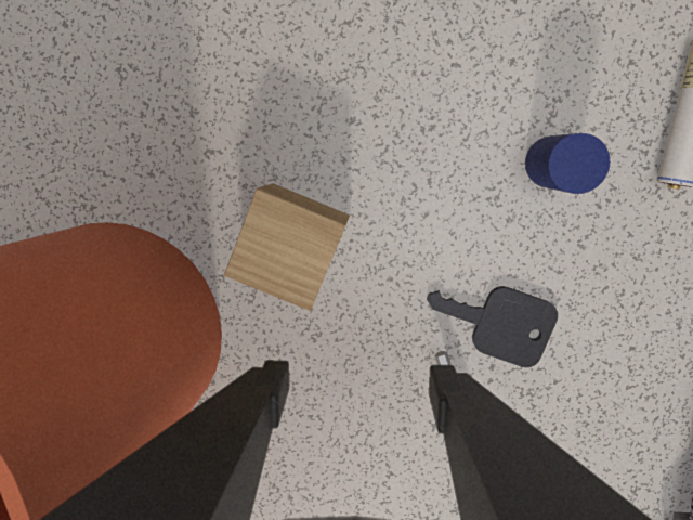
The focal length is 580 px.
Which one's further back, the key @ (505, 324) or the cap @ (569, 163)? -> The key
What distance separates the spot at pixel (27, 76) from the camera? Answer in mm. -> Approx. 190 mm
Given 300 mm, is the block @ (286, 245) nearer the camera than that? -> Yep
